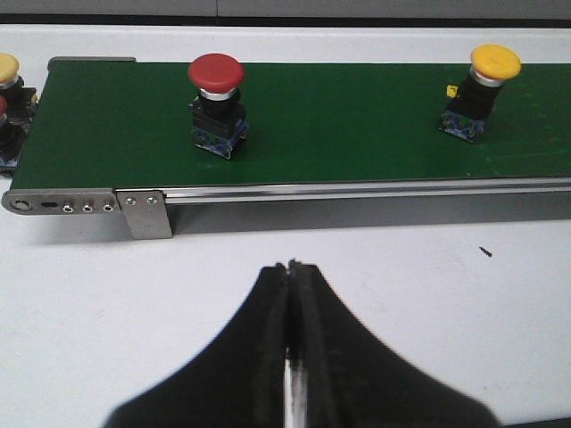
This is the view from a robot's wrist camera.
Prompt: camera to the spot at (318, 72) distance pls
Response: 44.1 centimeters

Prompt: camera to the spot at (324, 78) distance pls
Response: 43.7 centimeters

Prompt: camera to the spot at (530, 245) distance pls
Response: 41.8 centimeters

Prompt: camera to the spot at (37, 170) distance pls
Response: 33.7 centimeters

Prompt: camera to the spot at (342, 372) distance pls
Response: 6.7 centimeters

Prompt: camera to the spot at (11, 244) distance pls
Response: 37.6 centimeters

